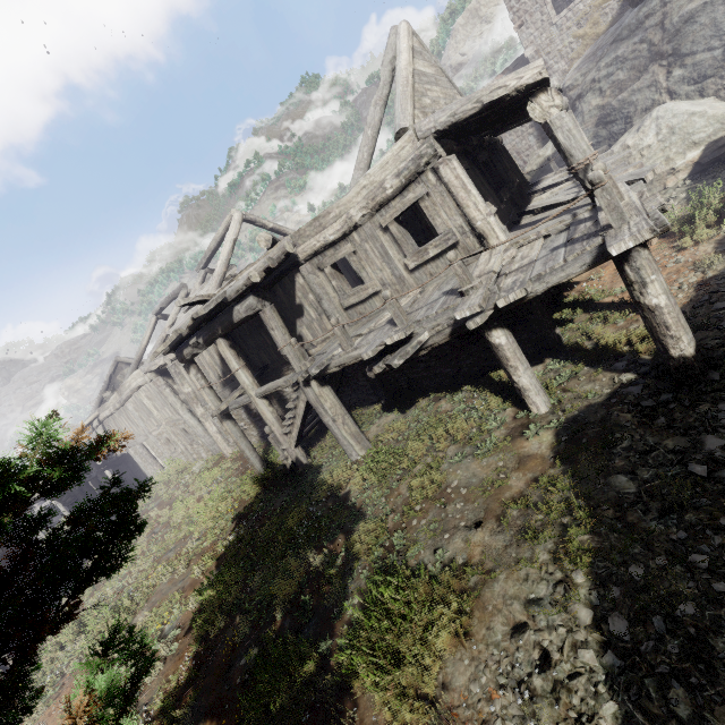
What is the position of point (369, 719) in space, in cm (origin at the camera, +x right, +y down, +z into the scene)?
(9, 416, 422)

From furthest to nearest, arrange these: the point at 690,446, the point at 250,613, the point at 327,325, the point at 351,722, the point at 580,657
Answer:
the point at 327,325
the point at 250,613
the point at 690,446
the point at 351,722
the point at 580,657

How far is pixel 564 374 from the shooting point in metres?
7.18

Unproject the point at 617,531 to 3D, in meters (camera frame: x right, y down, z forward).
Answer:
(2.97, 1.97, 4.21)

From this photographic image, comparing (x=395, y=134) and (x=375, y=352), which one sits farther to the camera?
(x=395, y=134)

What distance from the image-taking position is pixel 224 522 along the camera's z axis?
38.3ft

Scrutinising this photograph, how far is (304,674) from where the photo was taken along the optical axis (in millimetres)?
5059

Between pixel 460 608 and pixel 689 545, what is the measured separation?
262 centimetres

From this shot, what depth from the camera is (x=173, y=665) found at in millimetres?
7277

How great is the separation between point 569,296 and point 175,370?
15.7 m

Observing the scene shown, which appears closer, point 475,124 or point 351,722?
point 351,722

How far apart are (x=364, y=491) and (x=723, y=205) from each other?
11.0 meters

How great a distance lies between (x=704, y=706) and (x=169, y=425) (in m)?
21.6

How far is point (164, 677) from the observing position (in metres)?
7.13

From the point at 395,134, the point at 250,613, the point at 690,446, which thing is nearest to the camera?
the point at 690,446

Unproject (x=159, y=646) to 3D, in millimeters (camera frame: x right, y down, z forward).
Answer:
(-4588, 6403, 8180)

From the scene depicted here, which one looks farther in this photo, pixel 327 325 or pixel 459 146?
pixel 327 325

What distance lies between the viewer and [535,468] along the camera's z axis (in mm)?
5785

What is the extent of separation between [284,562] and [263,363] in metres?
7.42

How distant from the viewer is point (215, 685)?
241 inches

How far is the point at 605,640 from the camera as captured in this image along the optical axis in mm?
3463

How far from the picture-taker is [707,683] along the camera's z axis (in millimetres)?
2904

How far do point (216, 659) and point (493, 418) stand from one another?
6928 mm
